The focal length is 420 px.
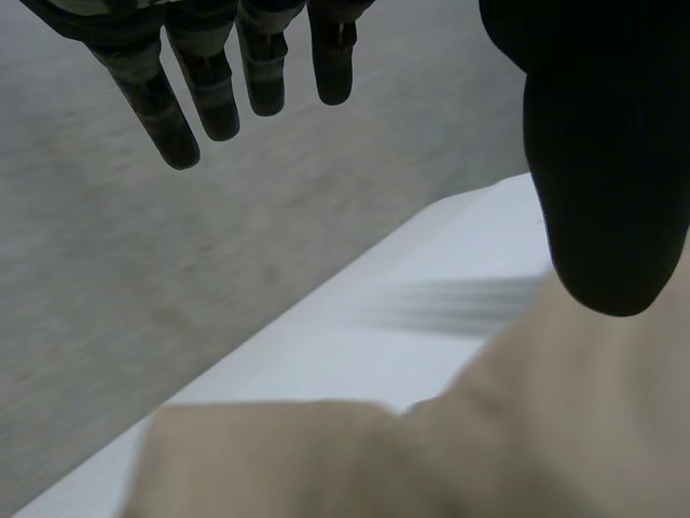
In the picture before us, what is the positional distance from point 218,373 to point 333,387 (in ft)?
0.932

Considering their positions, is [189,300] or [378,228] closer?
[189,300]

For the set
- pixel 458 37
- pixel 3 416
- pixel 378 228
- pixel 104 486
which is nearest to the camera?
pixel 104 486

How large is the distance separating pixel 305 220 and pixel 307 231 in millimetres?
21

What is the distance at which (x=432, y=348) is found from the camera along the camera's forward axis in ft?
1.292

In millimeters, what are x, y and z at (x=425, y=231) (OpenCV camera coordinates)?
(145, -57, 775)

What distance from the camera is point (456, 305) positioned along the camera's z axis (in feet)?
1.468

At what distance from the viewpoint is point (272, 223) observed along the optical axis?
75.8 cm

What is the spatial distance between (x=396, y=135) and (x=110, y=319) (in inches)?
26.17

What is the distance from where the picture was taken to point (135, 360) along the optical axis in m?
0.624

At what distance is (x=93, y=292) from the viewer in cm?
60.0

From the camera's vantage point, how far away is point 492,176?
1.106m

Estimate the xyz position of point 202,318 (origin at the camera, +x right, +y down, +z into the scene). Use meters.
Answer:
(-0.232, 0.091, 0.681)

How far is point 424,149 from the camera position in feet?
3.205

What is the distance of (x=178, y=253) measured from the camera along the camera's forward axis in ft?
2.190

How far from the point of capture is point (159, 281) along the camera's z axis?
0.649 m

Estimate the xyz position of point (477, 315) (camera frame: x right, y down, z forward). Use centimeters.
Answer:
(12.6, 5.1, 40.8)

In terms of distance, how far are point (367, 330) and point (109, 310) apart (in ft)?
1.257

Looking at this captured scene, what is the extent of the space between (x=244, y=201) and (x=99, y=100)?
0.256 metres

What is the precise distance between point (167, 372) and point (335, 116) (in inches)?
22.25

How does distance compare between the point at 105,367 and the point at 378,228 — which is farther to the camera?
the point at 378,228

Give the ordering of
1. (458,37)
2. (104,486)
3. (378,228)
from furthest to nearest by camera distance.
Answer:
(458,37) > (378,228) > (104,486)
